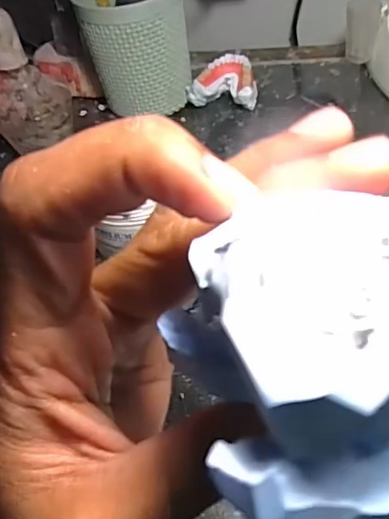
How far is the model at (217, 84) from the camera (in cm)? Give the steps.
Edge pixels: (187, 88), (257, 88)
True size ≈ 6.9 cm
Size in pixels = 257 − 187 = 70 px
Focal length ≈ 500 px
Depth = focal length × true size ÷ size in pixels = 500 × 6.9 ÷ 70 = 49.3 cm
